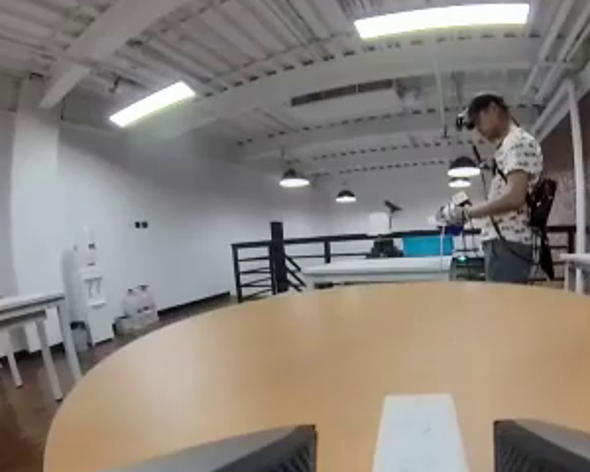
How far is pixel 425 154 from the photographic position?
4.466 meters

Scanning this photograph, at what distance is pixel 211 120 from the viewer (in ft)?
12.799

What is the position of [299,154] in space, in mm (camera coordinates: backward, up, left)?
(-5357, 1439, -54)

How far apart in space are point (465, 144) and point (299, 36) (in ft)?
9.996

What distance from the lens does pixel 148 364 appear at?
0.469 meters

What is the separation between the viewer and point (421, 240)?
6.541 feet

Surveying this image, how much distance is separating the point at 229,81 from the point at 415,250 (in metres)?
2.975

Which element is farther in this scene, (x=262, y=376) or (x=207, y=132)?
(x=207, y=132)

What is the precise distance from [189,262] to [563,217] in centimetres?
508.5

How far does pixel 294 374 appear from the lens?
1.210 ft

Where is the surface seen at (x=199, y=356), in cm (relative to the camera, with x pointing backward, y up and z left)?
(-48.4, -19.4, 16.6)

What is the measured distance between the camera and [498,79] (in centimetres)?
278.2

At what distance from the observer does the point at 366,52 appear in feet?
9.381

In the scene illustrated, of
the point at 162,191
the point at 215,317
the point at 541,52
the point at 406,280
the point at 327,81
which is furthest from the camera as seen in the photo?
the point at 162,191

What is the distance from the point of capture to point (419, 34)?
2.496 m

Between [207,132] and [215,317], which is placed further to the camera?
[207,132]

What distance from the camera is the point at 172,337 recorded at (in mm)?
618

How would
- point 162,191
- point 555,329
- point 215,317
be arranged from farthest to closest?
point 162,191 → point 215,317 → point 555,329

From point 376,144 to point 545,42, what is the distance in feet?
10.011

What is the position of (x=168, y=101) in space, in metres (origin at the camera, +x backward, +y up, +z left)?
(-2.873, 1.281, 1.249)

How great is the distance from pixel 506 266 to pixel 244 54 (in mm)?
3190

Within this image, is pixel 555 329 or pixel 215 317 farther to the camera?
pixel 215 317

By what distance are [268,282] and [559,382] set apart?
4102 mm
